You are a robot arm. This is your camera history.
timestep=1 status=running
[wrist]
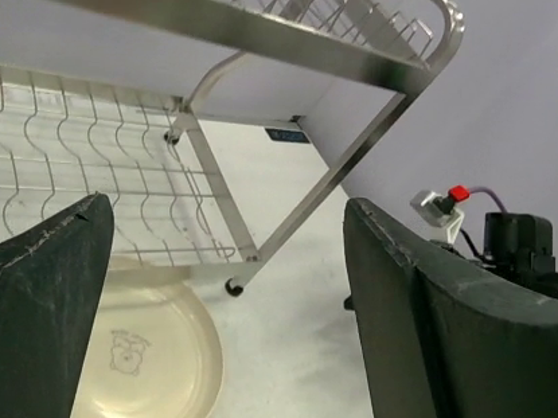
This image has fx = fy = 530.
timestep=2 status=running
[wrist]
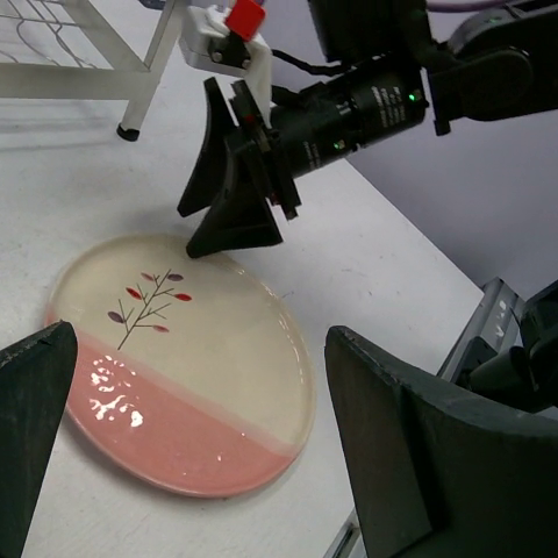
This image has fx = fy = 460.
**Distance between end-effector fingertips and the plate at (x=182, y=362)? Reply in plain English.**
Roughly 187 millimeters.

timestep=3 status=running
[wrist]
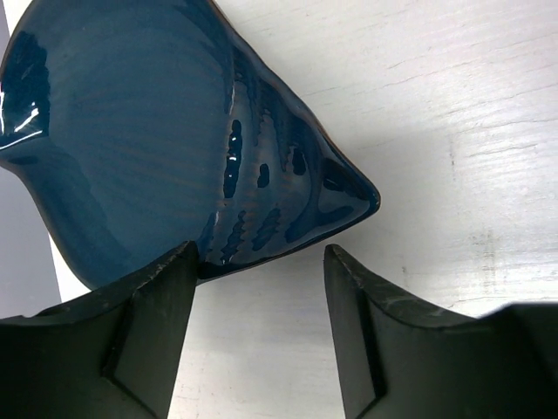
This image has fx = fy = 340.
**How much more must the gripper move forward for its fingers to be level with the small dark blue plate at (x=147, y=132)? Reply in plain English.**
59 millimeters ahead.

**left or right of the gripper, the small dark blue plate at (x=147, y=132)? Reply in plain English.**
Going by the photo, left.

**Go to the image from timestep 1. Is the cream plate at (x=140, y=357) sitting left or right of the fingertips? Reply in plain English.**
My answer: left.

